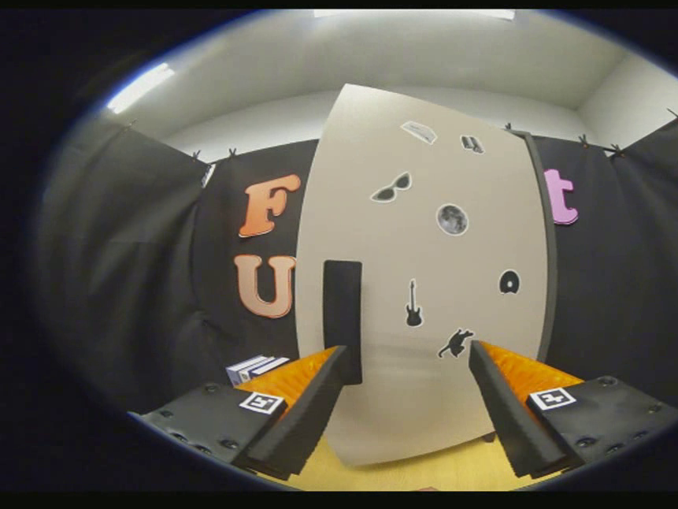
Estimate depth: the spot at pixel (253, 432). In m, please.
Around 0.059 meters
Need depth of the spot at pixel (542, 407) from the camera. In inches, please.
Around 2.0 inches
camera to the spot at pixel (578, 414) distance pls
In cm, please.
Around 3.8 centimeters
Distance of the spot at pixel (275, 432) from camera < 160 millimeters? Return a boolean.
True
